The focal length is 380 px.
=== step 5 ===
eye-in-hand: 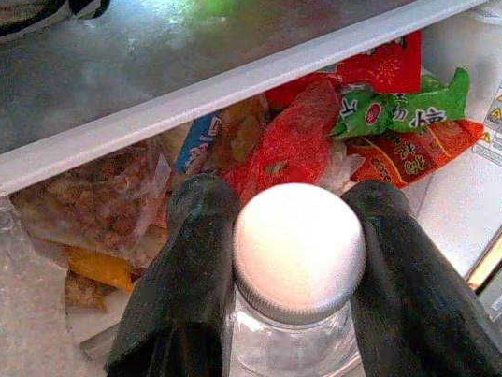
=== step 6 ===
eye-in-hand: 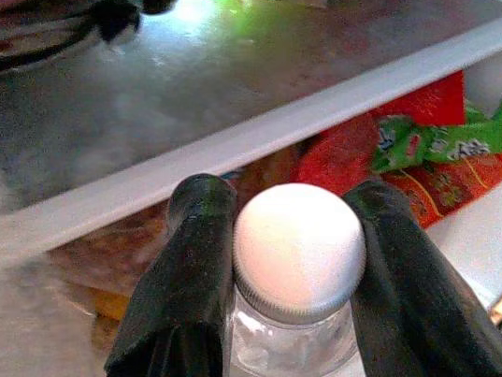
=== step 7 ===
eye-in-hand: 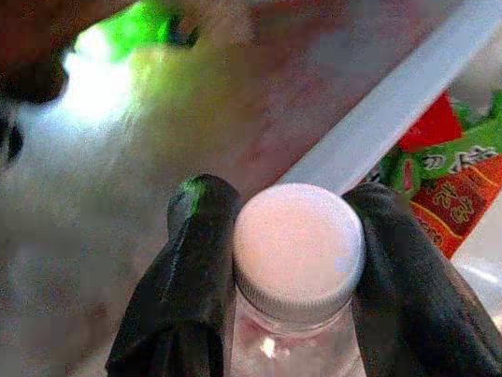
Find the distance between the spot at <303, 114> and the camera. 10.0 inches.
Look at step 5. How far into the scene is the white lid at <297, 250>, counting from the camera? 3.0 inches.
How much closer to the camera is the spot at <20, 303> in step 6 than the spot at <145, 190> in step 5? 6.7 inches.
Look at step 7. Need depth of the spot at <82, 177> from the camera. 10.6 inches.
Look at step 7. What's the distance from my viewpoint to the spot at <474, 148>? 13.3 inches.
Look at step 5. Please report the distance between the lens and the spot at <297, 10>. 15.5 inches.
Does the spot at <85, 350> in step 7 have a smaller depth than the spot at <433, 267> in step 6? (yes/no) No.
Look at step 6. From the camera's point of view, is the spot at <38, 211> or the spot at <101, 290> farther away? The spot at <101, 290>.
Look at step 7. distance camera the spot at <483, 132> 12.9 inches.
